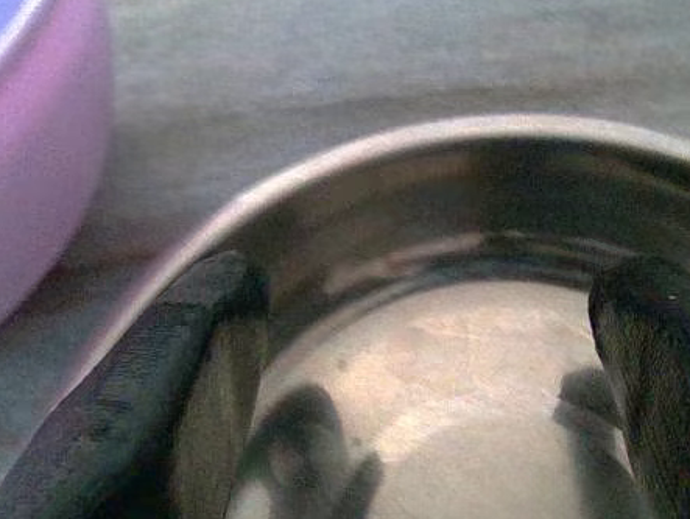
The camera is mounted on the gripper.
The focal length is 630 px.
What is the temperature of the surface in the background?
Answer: The photo cannot show that.
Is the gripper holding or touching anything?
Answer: The gripper's fingers extend over the interior of a round metal container, but nothing is visibly grasped between them, and whether they touch the container is unclear.
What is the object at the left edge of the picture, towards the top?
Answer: It is a smooth, rounded pink or purple object, possibly a bowl or tub, only part of which is visible.
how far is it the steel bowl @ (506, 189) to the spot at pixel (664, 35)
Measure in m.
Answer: 0.058
